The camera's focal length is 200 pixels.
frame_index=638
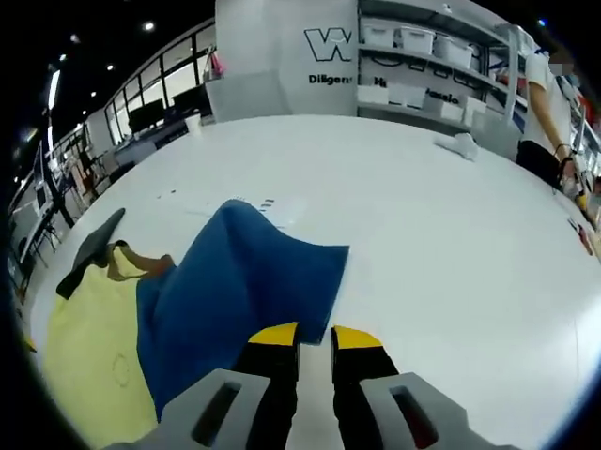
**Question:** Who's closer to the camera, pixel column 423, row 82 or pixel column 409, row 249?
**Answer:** Of pixel column 409, row 249 and pixel column 423, row 82, the one nearer the lens is pixel column 409, row 249.

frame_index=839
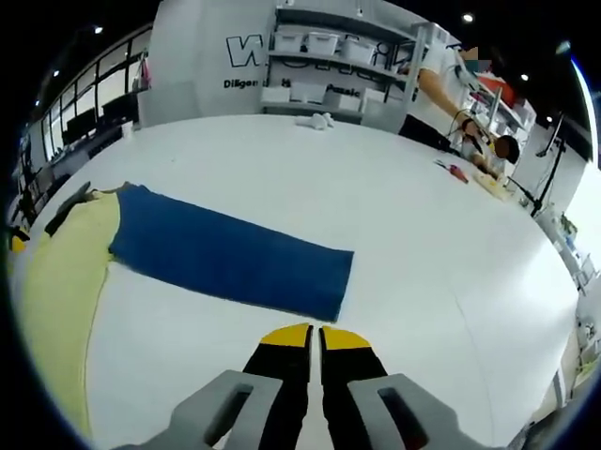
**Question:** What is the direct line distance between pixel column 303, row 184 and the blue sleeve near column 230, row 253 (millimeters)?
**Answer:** In the real scene, pixel column 303, row 184 and the blue sleeve near column 230, row 253 are separated by 185 mm, point to point.

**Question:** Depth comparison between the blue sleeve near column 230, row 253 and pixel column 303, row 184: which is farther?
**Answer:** Of the two, the blue sleeve near column 230, row 253 and pixel column 303, row 184, the farther is pixel column 303, row 184.

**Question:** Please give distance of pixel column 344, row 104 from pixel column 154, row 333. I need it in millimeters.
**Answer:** The Euclidean distance from pixel column 344, row 104 to pixel column 154, row 333 measures 2225 mm.

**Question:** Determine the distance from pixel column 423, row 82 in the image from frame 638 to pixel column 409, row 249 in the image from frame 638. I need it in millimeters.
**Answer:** As the crow flies, pixel column 423, row 82 in the image from frame 638 to pixel column 409, row 249 in the image from frame 638 is 2347 mm.

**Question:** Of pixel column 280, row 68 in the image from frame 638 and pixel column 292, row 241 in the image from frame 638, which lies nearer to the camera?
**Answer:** Of pixel column 280, row 68 in the image from frame 638 and pixel column 292, row 241 in the image from frame 638, nearest the camera position is pixel column 292, row 241 in the image from frame 638.

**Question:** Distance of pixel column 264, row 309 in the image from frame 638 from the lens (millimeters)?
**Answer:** From the lens, pixel column 264, row 309 in the image from frame 638 is about 130 mm away.

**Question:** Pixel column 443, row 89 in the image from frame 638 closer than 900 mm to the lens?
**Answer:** nope

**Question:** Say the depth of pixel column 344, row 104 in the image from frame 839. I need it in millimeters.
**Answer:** The estimated depth of pixel column 344, row 104 in the image from frame 839 from the camera is 1732 mm.

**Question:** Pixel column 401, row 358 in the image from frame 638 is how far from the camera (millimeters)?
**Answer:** The camera is separated from pixel column 401, row 358 in the image from frame 638 by 105 mm.

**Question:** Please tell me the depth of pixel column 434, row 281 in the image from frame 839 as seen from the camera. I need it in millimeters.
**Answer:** Pixel column 434, row 281 in the image from frame 839 lies at roughly 208 mm from the camera.

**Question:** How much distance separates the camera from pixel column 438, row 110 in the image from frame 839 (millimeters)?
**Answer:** Seen from the camera, pixel column 438, row 110 in the image from frame 839 lies at a depth of 749 mm.

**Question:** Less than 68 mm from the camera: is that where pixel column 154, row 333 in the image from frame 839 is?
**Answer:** nope

